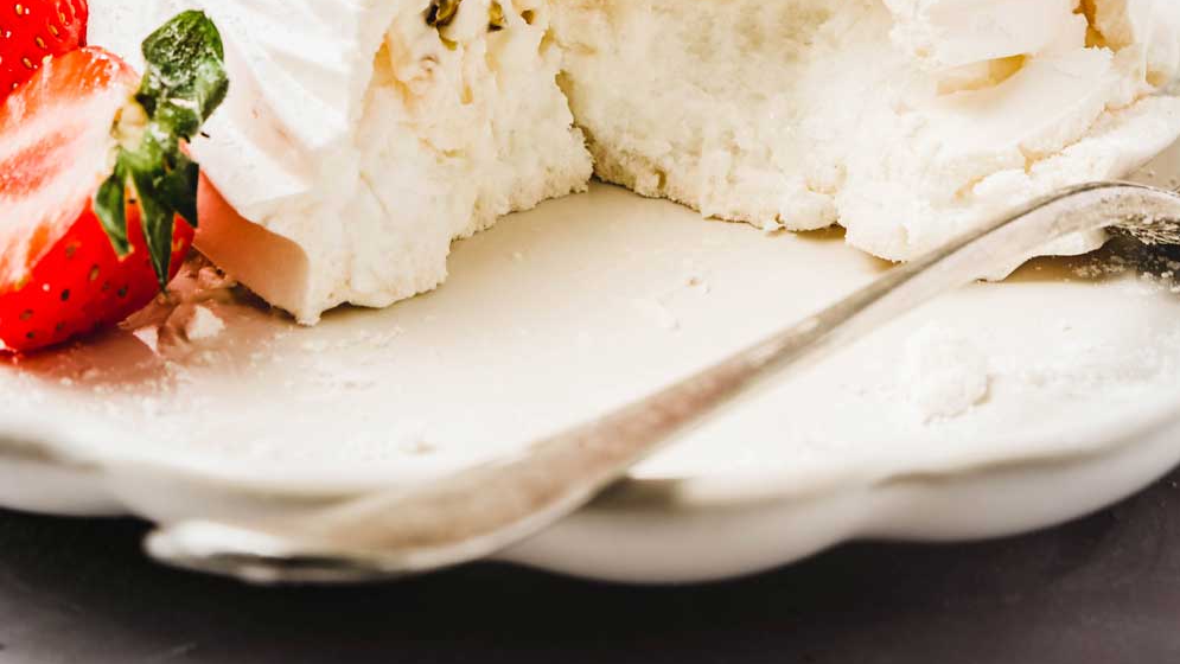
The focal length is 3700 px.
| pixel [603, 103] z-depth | 336 millimeters. |
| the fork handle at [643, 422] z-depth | 262 millimeters. |
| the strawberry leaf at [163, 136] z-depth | 292 millimeters. |
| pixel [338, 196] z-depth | 308 millimeters. |
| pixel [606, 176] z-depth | 337 millimeters. |
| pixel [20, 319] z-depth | 292 millimeters. |
